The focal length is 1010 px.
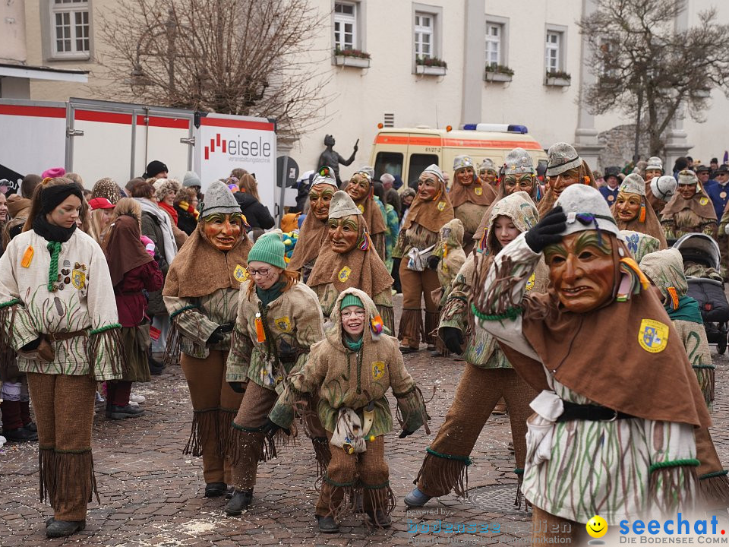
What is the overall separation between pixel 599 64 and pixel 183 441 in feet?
79.3

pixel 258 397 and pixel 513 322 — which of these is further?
pixel 258 397

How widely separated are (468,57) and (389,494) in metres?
22.5

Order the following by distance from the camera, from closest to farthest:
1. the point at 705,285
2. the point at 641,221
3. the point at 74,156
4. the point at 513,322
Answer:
the point at 513,322, the point at 641,221, the point at 705,285, the point at 74,156

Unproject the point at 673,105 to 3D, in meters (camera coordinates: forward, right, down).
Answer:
(27.27, 8.27, -4.48)

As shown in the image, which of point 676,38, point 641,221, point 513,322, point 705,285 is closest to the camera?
point 513,322

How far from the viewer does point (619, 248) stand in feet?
12.4

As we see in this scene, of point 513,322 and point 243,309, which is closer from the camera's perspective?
point 513,322

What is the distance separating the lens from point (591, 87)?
93.2 feet

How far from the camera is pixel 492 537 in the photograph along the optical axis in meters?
5.63

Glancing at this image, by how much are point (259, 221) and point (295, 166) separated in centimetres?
647

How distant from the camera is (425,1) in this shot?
84.4 feet

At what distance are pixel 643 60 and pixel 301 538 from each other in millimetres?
24023

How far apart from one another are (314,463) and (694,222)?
805 centimetres

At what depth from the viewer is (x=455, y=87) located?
2692cm

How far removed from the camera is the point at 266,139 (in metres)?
16.0

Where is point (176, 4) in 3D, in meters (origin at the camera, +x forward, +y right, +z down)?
(19.63, -3.64, -5.20)

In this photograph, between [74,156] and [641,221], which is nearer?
[641,221]

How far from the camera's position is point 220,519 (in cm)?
596

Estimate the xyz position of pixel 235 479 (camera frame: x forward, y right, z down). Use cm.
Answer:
(608, -77, 123)

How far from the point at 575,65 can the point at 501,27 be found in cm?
337

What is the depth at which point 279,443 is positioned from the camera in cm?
750

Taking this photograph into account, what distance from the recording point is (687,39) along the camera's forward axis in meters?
28.0
